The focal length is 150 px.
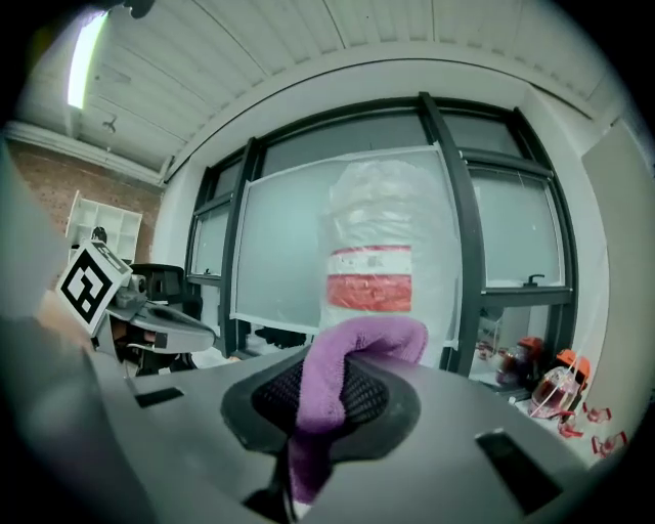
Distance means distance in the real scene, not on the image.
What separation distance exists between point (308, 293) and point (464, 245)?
924mm

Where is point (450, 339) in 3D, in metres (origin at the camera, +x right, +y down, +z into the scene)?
(0.653, 0.377, 0.650)

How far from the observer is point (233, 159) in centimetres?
147.0

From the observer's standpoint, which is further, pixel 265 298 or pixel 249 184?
pixel 249 184

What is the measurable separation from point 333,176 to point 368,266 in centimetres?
98.1

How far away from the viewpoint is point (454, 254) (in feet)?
0.76

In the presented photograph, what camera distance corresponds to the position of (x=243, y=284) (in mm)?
1189

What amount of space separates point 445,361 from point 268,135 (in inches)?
91.36

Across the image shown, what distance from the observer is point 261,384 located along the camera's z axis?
52 mm

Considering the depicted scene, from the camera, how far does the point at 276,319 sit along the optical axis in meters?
1.04

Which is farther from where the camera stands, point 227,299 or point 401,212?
point 227,299

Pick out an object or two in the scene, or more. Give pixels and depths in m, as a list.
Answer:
- purple cloth (323, 381): 0.070 m

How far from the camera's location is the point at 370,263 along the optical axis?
8.66 inches

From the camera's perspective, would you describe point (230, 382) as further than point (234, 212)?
No

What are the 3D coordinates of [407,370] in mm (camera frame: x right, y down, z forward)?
(39, 50, 62)

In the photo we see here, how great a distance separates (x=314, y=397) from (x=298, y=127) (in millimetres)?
1773

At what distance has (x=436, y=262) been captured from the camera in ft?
0.68

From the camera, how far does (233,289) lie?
1193mm
